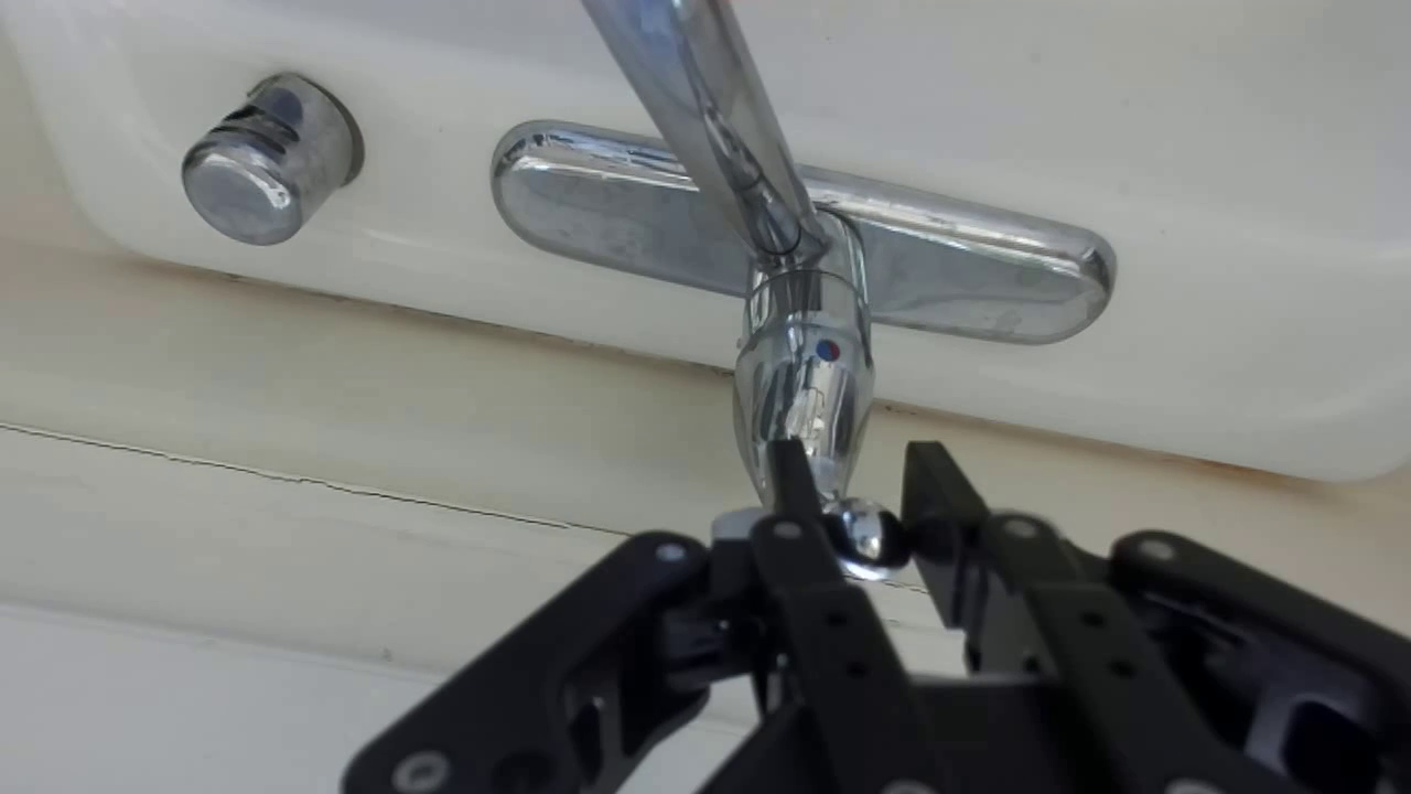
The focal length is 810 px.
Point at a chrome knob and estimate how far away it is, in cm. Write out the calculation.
Pixel: (266, 159)
Edge pixels: (209, 224), (338, 100)
Apparent span = √((338 - 209)² + (224 - 100)²) = 179 px
Actual span ≈ 6.8 cm
Depth = focal length × actual span / apparent span = 810 × 6.8 / 179 = 30.8 cm
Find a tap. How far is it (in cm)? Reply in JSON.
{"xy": [811, 368], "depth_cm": 25.0}
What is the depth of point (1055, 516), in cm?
40.8
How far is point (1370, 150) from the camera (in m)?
0.312
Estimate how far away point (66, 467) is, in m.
0.343
